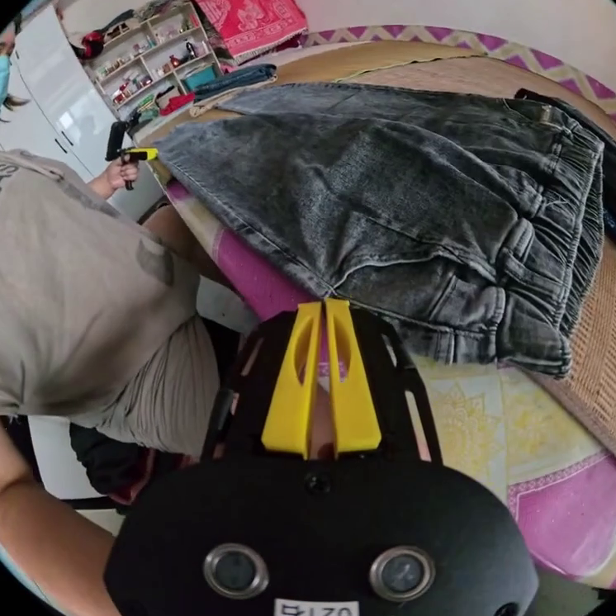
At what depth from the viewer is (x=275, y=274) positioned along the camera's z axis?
33.5cm

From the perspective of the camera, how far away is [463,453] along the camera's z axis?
18.0cm

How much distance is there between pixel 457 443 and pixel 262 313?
0.927 feet

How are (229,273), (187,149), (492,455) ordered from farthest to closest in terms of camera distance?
(187,149) → (229,273) → (492,455)

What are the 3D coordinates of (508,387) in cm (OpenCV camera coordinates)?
(21.4, 8.8, 18.6)

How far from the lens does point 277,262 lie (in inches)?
12.90

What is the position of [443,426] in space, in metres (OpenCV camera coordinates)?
(0.137, 0.124, 0.199)

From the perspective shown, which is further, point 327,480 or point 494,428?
point 494,428

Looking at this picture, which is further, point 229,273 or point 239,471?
point 229,273

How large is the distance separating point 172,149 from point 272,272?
2.342 ft

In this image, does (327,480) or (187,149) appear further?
(187,149)

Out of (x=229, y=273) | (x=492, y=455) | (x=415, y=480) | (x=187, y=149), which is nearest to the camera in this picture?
(x=415, y=480)

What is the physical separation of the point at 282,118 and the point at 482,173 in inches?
20.23

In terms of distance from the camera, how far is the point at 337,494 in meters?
0.04

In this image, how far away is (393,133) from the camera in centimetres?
29.2

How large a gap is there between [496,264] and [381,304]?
5.59 inches

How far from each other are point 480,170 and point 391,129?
0.522ft

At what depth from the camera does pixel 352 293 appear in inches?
10.65

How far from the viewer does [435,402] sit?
0.21m

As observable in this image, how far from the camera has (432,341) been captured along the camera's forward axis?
0.21m

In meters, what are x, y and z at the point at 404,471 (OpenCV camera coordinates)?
(0.023, 0.040, 0.046)

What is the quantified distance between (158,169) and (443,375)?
2.834ft

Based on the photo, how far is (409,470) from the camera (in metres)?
0.05
